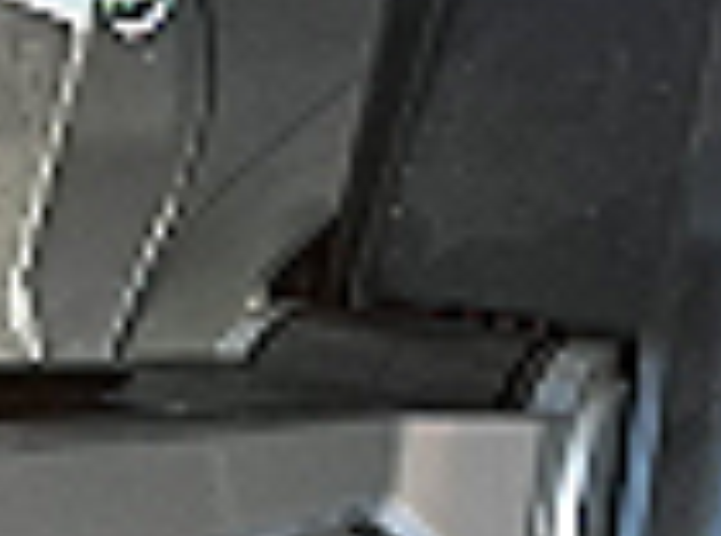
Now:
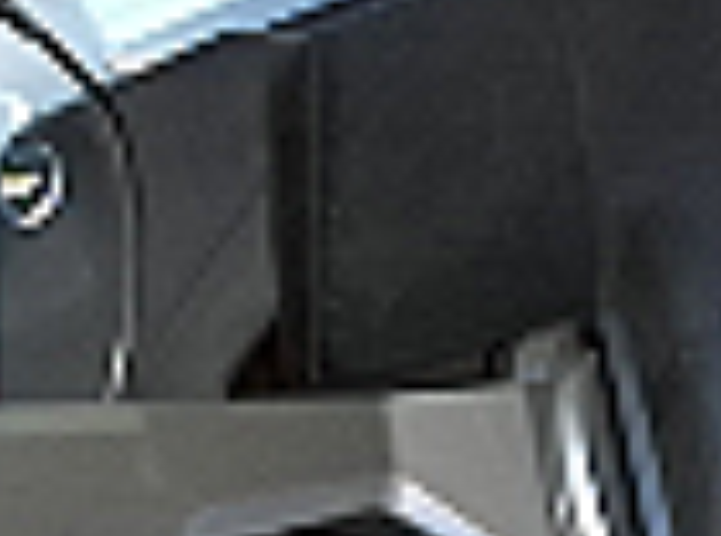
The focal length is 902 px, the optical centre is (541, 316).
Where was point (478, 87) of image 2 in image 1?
[605, 48]
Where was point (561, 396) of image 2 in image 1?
[577, 427]
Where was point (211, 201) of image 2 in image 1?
[307, 75]
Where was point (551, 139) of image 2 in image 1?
[658, 130]
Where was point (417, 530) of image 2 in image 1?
out of view
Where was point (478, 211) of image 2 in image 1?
[563, 178]
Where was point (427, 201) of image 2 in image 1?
[517, 148]
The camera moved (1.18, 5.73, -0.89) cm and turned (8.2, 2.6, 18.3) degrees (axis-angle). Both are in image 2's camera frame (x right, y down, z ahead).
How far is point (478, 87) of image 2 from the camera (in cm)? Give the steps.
Match in image 1: (605, 48)
Lens distortion: small
Corrected for the turn = (605, 48) rotated by (-8.2, -2.6, -18.3) degrees = (499, 182)
Shift in y = 182 − 87 = 95 px
Pixels from centre = 182 − 316 = -134 px
Depth = (focal length × move down − pixels from centre × move ahead) / shift = (902 × 5.73 − (-134) × (-0.89)) / 95 = (5168.46 − 119.26) / 95 = 5049.2 / 95 = 53.1 cm
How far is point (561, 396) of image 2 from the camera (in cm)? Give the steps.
Match in image 1: (577, 427)
Lens distortion: small
Corrected for the turn = (577, 427) rotated by (-8.2, -2.6, -18.3) degrees = (592, 548)
Shift in y = 548 − 396 = 152 px
Pixels from centre = 548 − 316 = 232 px
Depth = (focal length × move down − pixels from centre × move ahead) / shift = (902 × 5.73 − 232 × (-0.89)) / 152 = (5168.46 − (-206.48)) / 152 = 5374.94 / 152 = 35.4 cm
